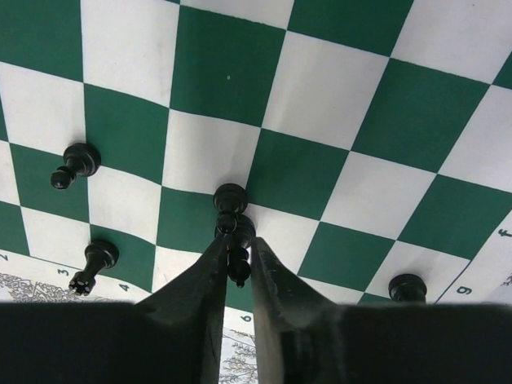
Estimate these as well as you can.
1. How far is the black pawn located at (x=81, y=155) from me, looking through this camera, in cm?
15.3 cm.
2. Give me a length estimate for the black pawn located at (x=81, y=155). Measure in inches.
0.9 in.
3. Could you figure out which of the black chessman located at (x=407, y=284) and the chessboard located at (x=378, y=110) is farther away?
The black chessman.
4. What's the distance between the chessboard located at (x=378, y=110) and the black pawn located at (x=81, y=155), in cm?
12.4 cm.
